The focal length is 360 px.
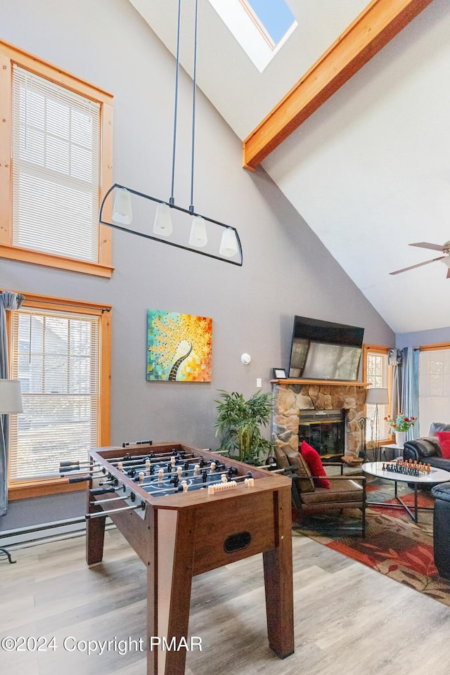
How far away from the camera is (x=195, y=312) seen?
4.36 m

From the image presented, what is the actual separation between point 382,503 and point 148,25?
20.3 feet

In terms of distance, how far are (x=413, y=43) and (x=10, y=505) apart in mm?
5651

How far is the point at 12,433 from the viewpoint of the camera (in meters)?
3.18

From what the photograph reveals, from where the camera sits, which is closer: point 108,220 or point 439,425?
point 108,220

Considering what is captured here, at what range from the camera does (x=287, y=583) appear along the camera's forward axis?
74.1 inches

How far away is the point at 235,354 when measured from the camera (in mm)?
4695

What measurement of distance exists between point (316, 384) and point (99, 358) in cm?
330

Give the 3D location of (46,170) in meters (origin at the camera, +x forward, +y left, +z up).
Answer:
(3.54, 1.77, 1.66)

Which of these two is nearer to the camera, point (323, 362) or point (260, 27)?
point (260, 27)

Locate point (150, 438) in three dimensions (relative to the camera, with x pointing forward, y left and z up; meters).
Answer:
(3.89, 0.82, -1.10)

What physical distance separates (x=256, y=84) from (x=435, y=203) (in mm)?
2652

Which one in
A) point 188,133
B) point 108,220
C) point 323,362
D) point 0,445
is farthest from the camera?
point 323,362

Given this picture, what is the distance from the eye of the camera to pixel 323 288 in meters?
5.79

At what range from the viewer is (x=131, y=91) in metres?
4.05

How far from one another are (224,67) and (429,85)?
233 centimetres

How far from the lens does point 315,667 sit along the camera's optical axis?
1765mm

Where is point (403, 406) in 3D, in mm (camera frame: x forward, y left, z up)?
(6785, -3387, -1303)

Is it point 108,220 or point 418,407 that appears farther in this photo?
point 418,407

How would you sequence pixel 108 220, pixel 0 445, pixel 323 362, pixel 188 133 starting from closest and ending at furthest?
pixel 0 445, pixel 108 220, pixel 188 133, pixel 323 362

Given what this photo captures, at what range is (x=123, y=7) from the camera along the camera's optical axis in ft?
13.4

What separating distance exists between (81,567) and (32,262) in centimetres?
262

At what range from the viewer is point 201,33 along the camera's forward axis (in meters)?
4.09
